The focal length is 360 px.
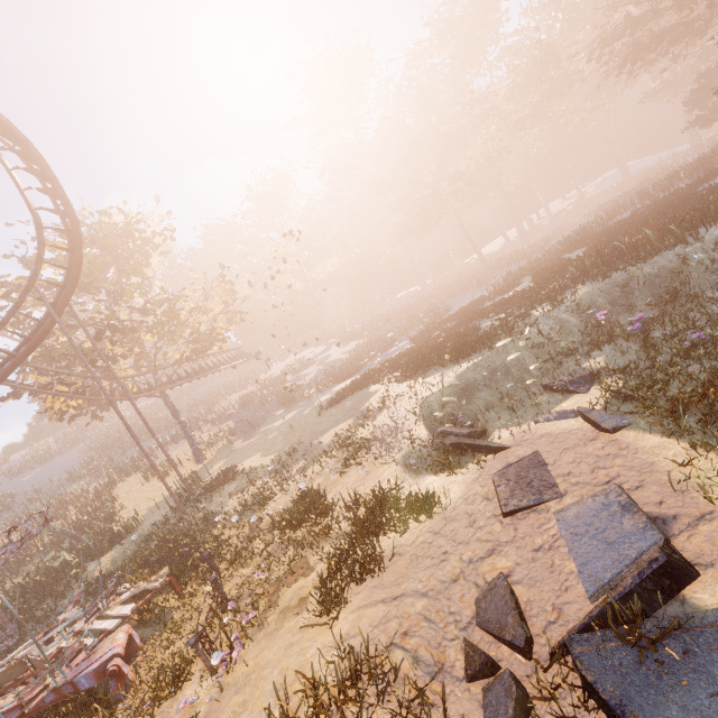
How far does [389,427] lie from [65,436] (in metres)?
70.7

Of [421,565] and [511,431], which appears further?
[511,431]

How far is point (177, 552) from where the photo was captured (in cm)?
1155

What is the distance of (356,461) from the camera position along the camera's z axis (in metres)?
11.6

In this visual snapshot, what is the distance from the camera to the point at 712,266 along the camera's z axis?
393 inches

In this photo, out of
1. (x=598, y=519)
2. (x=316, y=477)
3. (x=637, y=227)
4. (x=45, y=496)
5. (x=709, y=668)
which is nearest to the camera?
(x=709, y=668)

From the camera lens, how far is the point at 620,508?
5.15m

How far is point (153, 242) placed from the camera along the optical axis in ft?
94.5

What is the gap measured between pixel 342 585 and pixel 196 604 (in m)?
4.78

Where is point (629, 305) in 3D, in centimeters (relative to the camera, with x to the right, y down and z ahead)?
(922, -181, 1222)

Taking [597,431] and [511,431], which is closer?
[597,431]

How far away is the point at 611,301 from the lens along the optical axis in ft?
42.9

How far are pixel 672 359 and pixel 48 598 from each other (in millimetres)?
25070

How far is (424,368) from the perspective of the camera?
50.7 ft

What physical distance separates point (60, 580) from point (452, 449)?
19.6 m

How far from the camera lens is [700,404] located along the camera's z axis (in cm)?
607

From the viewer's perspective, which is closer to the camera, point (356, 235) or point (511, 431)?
point (511, 431)

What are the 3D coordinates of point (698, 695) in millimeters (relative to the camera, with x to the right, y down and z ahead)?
(2799, 2771, 2961)

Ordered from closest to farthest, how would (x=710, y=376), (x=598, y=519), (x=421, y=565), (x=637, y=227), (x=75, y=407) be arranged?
(x=598, y=519) < (x=421, y=565) < (x=710, y=376) < (x=637, y=227) < (x=75, y=407)

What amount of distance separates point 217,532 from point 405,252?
193 feet

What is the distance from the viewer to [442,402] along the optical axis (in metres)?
11.8

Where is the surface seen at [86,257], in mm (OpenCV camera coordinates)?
(-17963, -6704, 23703)

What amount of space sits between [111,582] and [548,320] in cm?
1510
